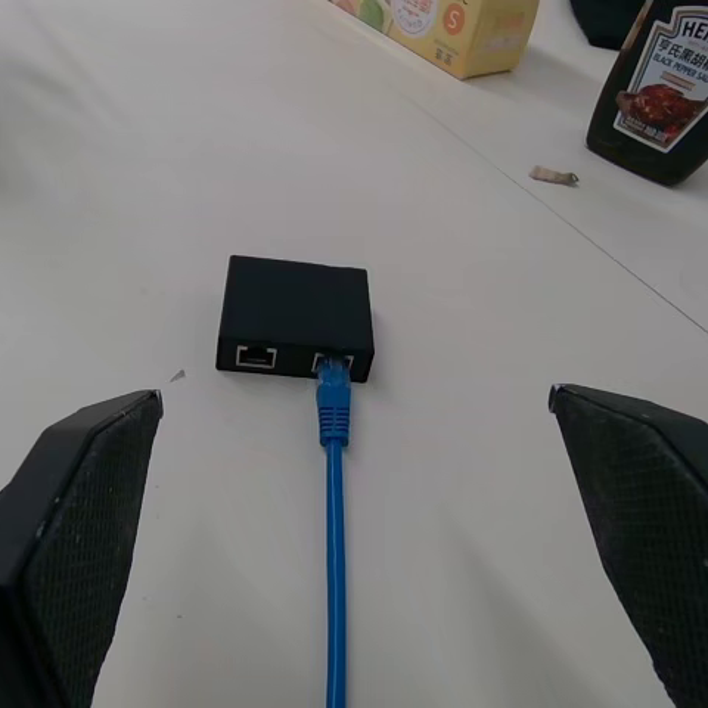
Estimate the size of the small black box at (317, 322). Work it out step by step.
True size ≈ 5.4 cm
Endpoints: (222, 312), (372, 328)
Apparent size = √((372 − 222)² + (328 − 312)²) = 151 px
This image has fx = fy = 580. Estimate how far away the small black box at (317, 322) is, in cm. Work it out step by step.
Depth = focal length × true size / apparent size = 580 × 5.4 / 151 = 20.7 cm
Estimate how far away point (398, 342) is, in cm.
23.5
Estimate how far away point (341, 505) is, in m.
0.178
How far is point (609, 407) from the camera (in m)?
0.085
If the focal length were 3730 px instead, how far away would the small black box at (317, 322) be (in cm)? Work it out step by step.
Depth = focal length × true size / apparent size = 3730 × 5.4 / 151 = 133.4 cm
